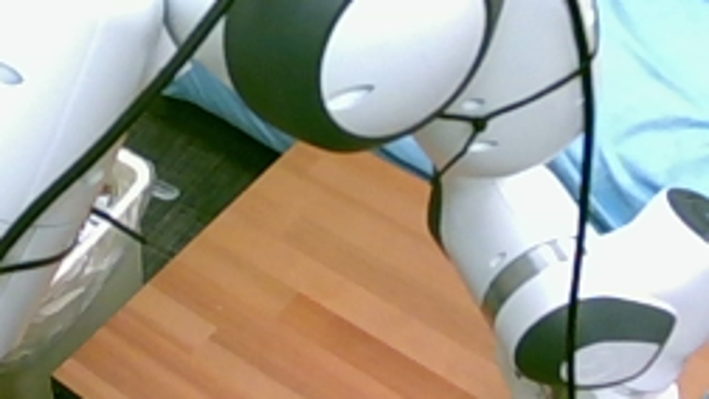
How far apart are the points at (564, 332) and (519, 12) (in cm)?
28.4
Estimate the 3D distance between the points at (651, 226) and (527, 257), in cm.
8.2
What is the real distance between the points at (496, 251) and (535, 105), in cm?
23.9
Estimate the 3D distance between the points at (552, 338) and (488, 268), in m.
0.067
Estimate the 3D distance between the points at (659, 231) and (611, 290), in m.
0.056
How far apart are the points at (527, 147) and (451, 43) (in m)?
0.180
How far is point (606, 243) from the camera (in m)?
0.701
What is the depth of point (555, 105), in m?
0.514
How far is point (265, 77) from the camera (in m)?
0.368
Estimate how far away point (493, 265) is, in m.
0.721
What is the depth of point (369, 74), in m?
0.362
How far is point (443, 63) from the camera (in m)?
0.371
